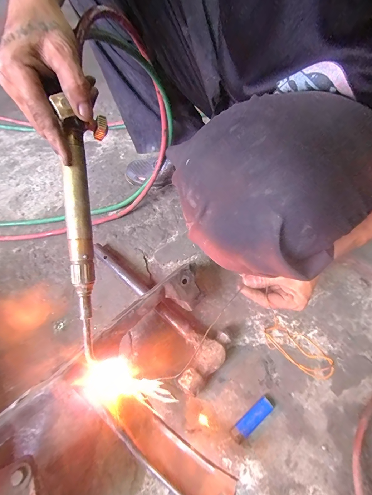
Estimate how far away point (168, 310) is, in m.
0.465
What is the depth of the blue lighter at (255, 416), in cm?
39.0
